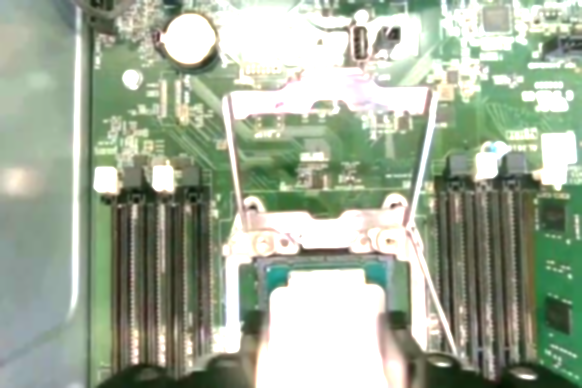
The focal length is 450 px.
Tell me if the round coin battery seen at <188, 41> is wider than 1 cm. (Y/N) Y
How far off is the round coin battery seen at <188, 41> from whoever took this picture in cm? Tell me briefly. Approximately 17.2 cm.
